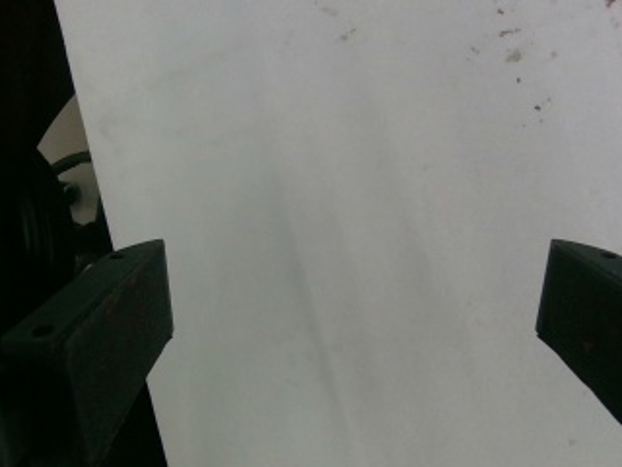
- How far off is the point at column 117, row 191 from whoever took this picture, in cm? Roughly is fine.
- 19 cm.
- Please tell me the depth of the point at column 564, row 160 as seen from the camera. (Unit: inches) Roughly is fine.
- 7 in.
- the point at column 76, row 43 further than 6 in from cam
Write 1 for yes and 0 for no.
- 1
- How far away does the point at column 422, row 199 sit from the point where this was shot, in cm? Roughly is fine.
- 17 cm.
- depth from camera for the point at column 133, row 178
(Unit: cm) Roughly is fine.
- 19 cm.
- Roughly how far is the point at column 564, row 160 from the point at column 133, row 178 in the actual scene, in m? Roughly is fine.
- 0.18 m.
